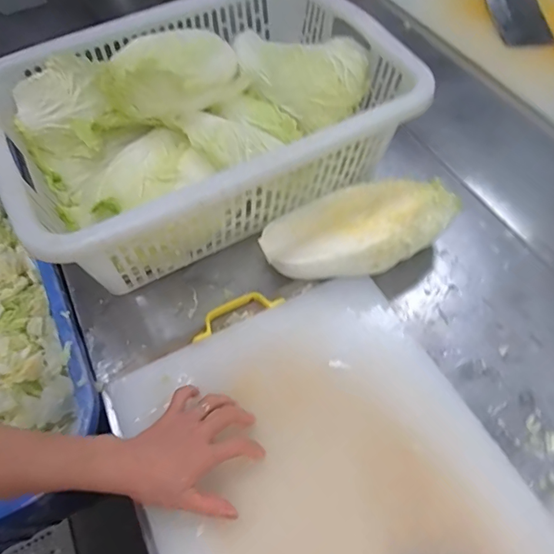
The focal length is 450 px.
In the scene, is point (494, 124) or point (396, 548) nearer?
point (396, 548)

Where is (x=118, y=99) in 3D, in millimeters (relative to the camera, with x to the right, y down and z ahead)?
(-214, -239, 595)

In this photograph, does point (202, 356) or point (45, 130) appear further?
point (45, 130)

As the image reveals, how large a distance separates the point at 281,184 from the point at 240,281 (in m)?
0.149

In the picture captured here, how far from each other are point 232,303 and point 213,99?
0.301 meters

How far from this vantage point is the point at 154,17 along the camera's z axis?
639mm

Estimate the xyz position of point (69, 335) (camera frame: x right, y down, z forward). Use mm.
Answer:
(-249, 70, 529)

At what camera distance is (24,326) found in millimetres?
614

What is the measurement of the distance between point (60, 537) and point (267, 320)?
1.044 m

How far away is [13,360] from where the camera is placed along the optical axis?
23.46 inches

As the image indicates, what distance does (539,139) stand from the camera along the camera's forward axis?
76.7 cm

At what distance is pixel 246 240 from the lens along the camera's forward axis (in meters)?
0.635

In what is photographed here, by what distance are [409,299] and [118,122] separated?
476 mm

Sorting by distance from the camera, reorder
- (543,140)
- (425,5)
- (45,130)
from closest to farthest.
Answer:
(45,130) → (543,140) → (425,5)

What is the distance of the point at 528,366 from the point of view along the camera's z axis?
547mm

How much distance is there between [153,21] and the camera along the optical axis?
0.637 m

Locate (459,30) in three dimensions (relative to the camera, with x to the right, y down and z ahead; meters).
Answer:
(0.359, -0.487, 0.898)

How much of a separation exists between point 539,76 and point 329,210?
0.538 metres

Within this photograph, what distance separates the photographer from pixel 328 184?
62.7 centimetres

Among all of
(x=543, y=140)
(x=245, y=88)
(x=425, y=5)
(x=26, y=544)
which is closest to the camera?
(x=245, y=88)

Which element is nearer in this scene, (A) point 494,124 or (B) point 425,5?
(A) point 494,124

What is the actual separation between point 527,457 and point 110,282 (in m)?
0.522

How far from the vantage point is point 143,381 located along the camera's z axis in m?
0.519
